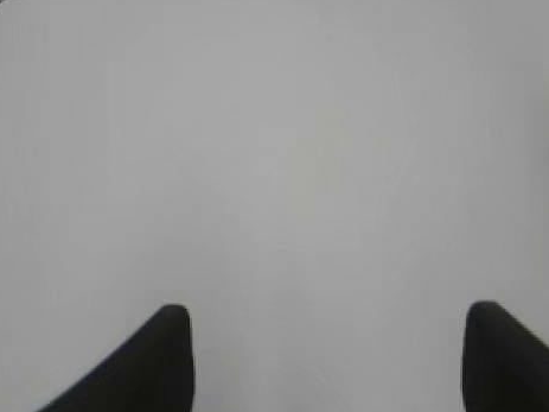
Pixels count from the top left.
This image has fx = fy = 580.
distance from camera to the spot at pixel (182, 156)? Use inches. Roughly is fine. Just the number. 21
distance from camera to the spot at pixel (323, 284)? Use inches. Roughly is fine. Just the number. 17
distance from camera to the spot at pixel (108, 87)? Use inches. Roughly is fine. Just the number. 24
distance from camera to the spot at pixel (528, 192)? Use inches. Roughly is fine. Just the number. 19
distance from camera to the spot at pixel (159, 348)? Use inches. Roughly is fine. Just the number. 4
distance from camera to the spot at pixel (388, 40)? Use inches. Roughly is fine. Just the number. 25
